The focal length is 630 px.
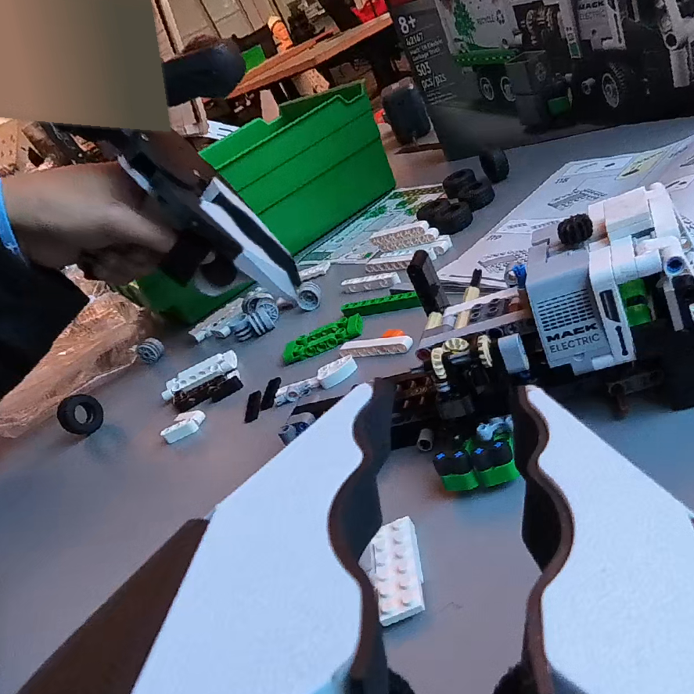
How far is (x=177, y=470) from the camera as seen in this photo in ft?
1.301

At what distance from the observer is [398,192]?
2.271 feet

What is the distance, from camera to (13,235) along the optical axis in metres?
0.498

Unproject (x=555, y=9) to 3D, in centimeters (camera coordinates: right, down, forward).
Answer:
(17.1, -26.1, 53.2)

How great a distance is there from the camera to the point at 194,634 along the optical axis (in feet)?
0.247

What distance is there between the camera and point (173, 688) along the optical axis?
68 mm

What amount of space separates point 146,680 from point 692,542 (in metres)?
0.072

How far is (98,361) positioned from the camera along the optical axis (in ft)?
2.032

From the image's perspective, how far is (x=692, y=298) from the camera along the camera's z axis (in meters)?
0.198

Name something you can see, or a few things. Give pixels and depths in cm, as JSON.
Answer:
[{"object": "white studded plate", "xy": [398, 567], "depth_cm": 22.3}, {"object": "partly built white truck", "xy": [602, 307], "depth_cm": 21.8}]

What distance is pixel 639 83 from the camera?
1.677 ft

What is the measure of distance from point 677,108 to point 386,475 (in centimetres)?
40.7

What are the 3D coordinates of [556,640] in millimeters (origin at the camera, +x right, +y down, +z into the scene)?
(25, 35, 67)
